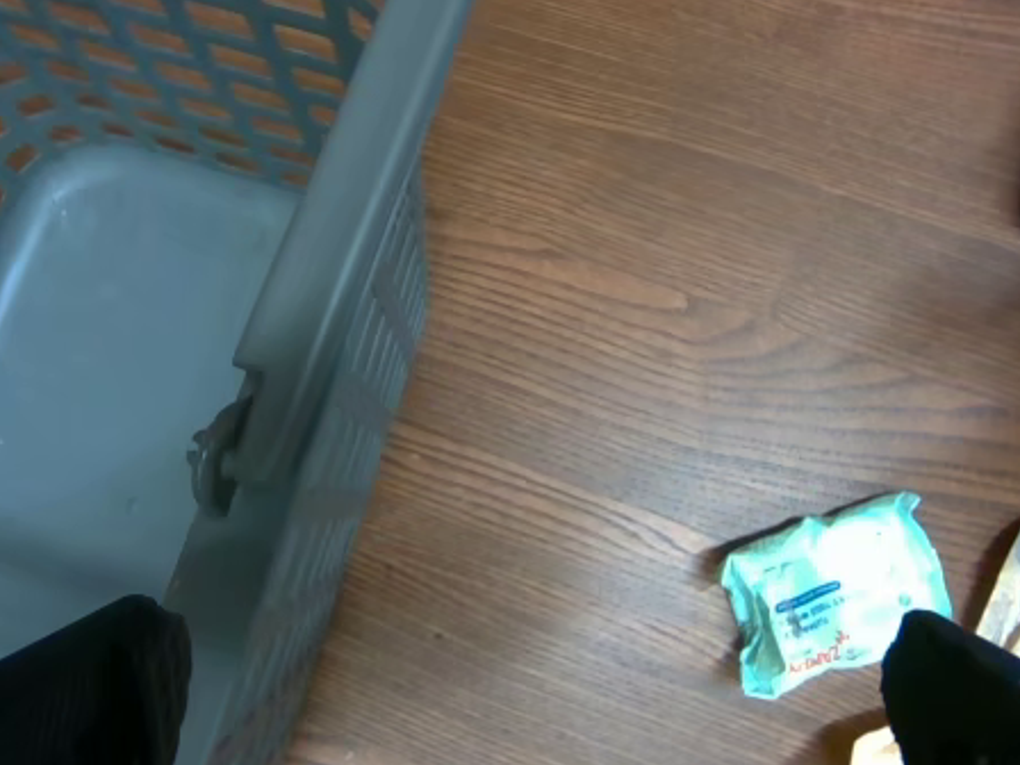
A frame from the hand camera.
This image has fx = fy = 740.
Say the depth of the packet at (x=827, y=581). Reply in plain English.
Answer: From the viewpoint of this photo, the packet at (x=827, y=581) is 36.6 centimetres away.
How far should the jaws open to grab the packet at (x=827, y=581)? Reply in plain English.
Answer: The real-world width of the packet at (x=827, y=581) is close to 10.6 centimetres.
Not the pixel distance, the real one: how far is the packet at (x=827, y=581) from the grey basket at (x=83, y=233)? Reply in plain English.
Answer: In the real scene, the packet at (x=827, y=581) and the grey basket at (x=83, y=233) are separated by 43.1 centimetres, point to point.
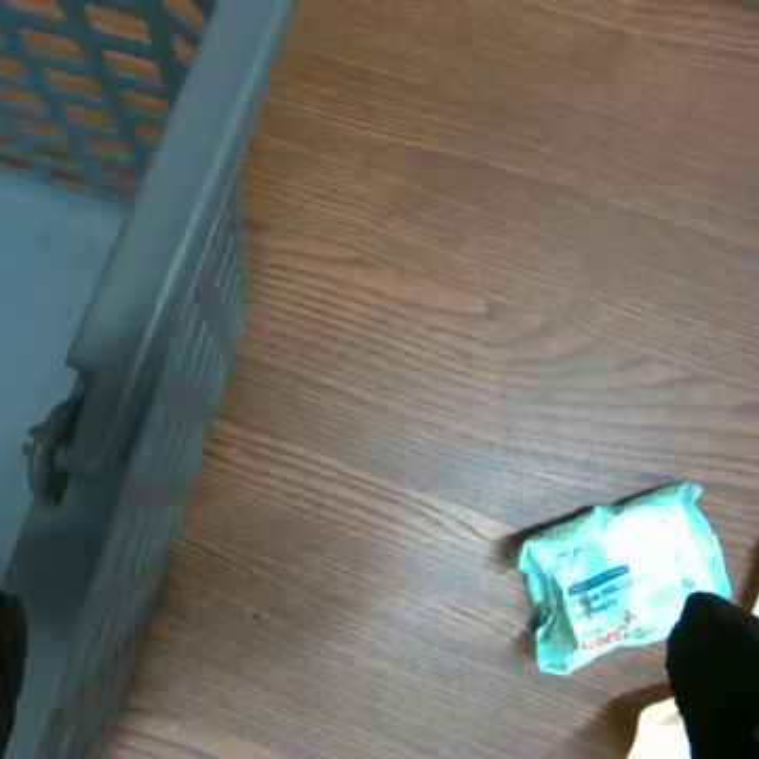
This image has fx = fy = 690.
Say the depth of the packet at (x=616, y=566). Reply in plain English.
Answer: From the viewpoint of this photo, the packet at (x=616, y=566) is 36.6 centimetres away.
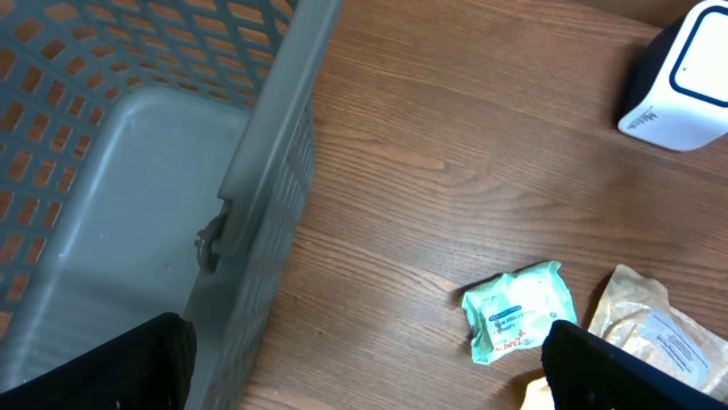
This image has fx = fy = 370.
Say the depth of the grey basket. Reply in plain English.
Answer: From the viewpoint of this photo, the grey basket is 39.6 centimetres away.
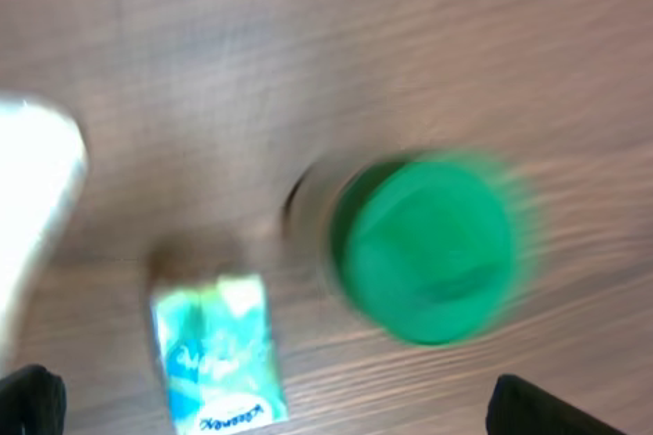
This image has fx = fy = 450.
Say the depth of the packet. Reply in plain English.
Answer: From the viewpoint of this photo, the packet is 19.7 centimetres away.
